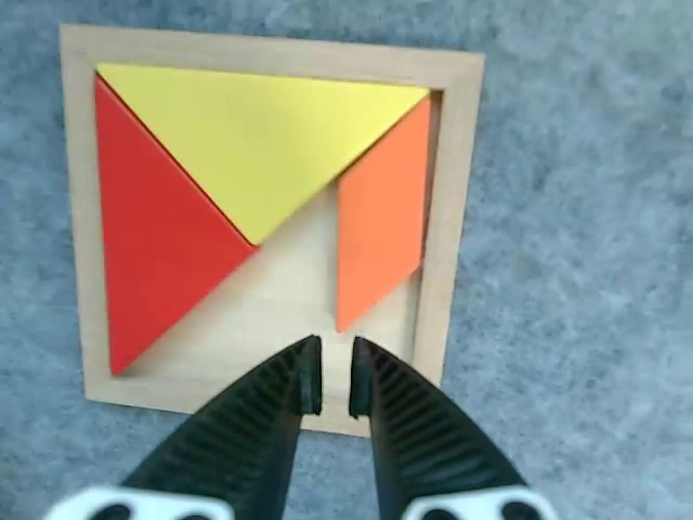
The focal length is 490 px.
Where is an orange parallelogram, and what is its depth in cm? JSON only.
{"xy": [379, 217], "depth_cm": 14.4}
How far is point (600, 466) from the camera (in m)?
0.17
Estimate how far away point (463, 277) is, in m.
0.15
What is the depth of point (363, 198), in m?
0.14
